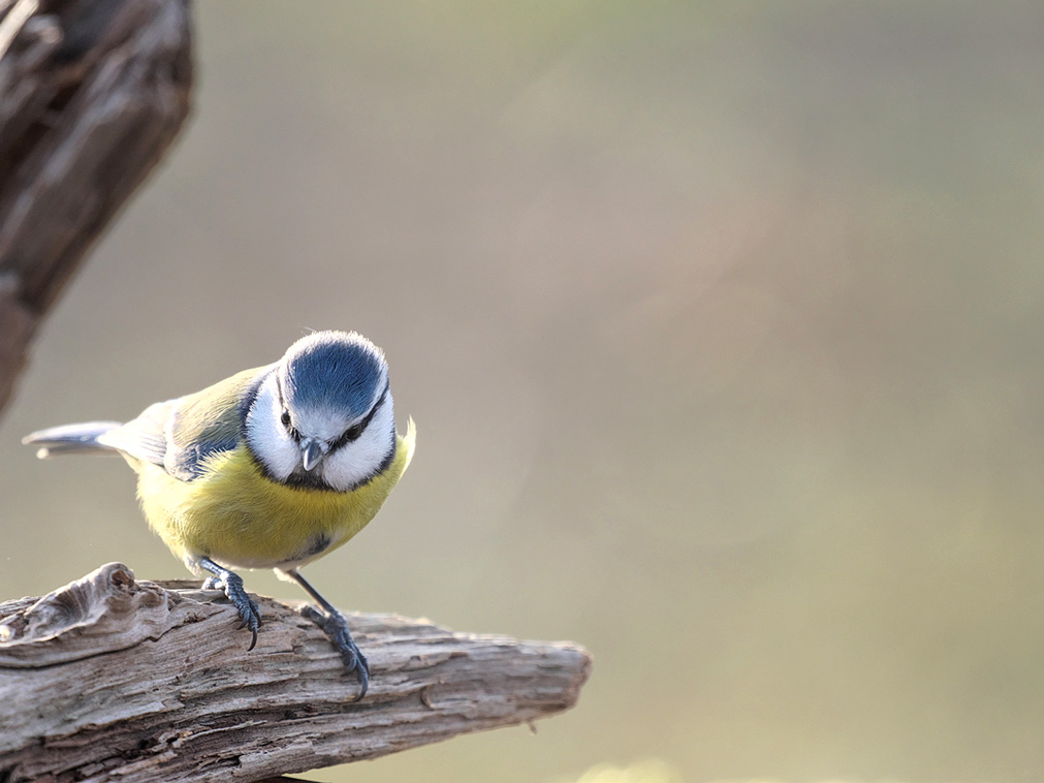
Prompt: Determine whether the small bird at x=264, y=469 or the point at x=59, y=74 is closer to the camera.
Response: The point at x=59, y=74, by the look of it.

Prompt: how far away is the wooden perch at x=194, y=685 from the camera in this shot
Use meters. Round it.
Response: Roughly 0.23 meters from the viewpoint.

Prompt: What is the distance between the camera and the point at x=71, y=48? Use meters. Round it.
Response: The camera is 0.17 meters from the point at x=71, y=48.

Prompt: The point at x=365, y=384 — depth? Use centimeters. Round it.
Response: The point at x=365, y=384 sits about 26 centimeters away.

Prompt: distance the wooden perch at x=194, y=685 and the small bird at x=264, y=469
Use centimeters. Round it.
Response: Best guess: 4 centimeters.

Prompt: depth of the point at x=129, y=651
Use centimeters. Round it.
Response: It's about 22 centimeters away.

